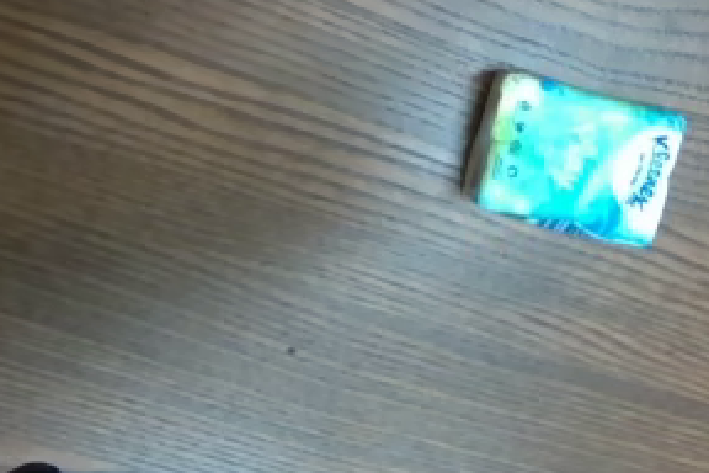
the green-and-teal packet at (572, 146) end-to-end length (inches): 2.9
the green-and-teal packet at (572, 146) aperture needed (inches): 2.0
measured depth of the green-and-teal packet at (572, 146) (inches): 11.7
